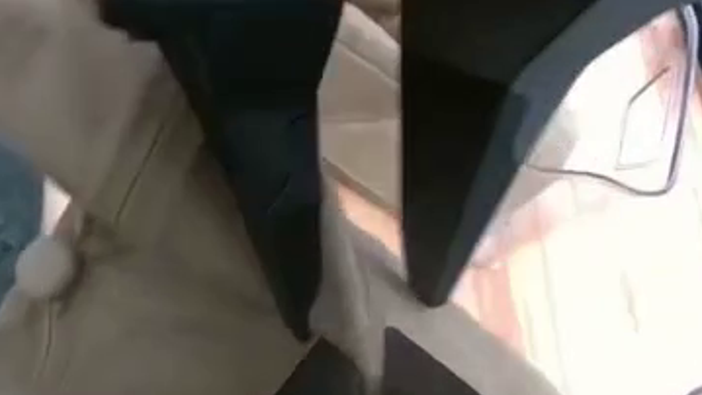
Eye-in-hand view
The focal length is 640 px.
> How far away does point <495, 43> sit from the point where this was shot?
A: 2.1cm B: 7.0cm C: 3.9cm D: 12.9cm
D: 12.9cm
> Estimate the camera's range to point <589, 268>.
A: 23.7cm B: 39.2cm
B: 39.2cm
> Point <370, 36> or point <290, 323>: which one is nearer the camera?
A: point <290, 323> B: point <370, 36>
A: point <290, 323>
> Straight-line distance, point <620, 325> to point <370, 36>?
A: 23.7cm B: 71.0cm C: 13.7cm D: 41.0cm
A: 23.7cm
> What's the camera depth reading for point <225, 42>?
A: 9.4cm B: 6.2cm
A: 9.4cm
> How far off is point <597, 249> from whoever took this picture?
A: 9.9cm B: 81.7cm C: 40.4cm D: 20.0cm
C: 40.4cm
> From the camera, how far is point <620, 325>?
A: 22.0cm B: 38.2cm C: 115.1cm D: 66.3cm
B: 38.2cm
